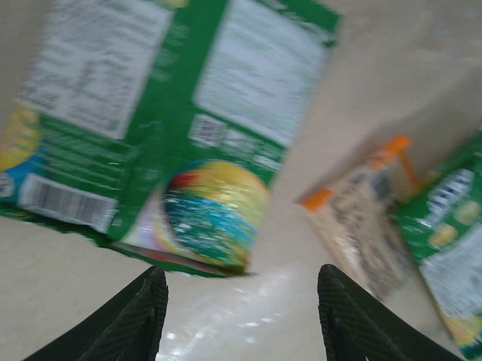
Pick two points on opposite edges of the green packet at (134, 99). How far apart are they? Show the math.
Actual span ≈ 12.0 cm
Opposite edges: (31, 66), (288, 150)
Apparent span = √((288 - 31)² + (150 - 66)²) = 270 px
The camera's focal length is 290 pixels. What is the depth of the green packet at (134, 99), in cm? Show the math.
Distance = focal length × actual span / apparent span = 290 × 12.0 / 270 = 12.9 cm
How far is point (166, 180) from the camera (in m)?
0.131
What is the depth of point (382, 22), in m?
0.190
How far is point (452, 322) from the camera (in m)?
0.207
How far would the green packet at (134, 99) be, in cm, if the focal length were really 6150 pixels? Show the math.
Distance = focal length × actual span / apparent span = 6150 × 12.0 / 270 = 273.3 cm
